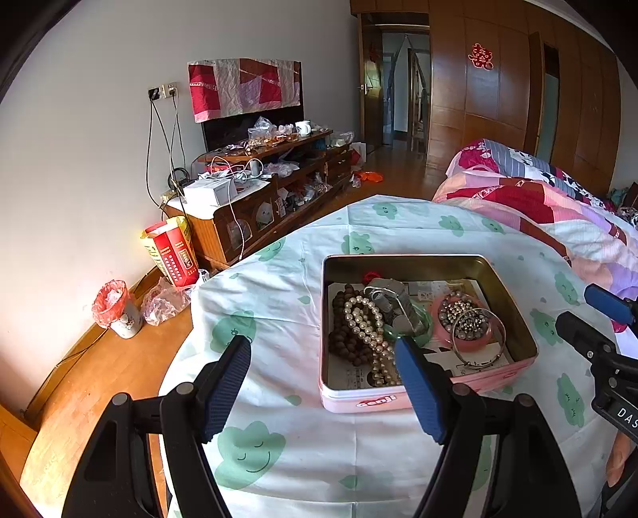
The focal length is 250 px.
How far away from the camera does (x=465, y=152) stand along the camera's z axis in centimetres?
130.6

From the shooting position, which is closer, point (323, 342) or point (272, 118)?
point (323, 342)

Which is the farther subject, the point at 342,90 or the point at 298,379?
the point at 342,90

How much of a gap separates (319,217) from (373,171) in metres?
1.244

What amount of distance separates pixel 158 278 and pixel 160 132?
2.658 feet

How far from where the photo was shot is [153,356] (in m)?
0.849

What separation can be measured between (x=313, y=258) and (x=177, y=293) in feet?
3.287

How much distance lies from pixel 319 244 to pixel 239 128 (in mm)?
1291

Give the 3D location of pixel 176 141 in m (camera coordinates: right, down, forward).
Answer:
(-0.777, -0.715, 1.002)

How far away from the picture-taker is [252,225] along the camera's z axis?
46.56 inches

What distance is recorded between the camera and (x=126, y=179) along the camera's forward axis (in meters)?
0.851

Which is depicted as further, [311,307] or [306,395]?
[311,307]

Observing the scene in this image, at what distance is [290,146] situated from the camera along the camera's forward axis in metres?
1.186

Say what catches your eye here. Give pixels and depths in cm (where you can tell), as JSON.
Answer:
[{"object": "wooden floor", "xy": [100, 383]}, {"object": "open pink tin", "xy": [359, 401], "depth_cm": 15.6}, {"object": "thin silver bangle", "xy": [495, 347]}, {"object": "cluttered wooden cabinet", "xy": [259, 199], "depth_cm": 116.8}, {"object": "small bin", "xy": [116, 307], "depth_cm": 79.0}, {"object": "green bangle", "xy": [425, 336]}]

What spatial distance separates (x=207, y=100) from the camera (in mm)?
898

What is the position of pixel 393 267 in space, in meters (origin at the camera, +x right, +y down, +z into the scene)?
(0.081, -0.008, 0.268)

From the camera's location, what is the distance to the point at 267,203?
49.29 inches

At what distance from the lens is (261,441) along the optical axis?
5.75 inches
